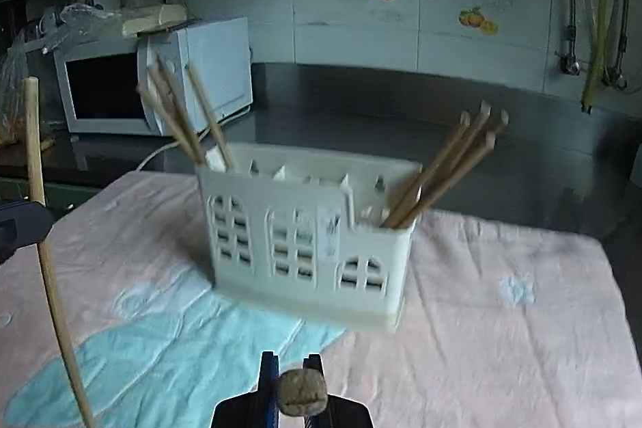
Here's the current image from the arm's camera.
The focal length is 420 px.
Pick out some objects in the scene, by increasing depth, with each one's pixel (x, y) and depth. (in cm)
1. white plastic basket: [294, 230]; 35.3 cm
2. clear plastic bag: [78, 22]; 83.4 cm
3. white microwave: [99, 80]; 89.3 cm

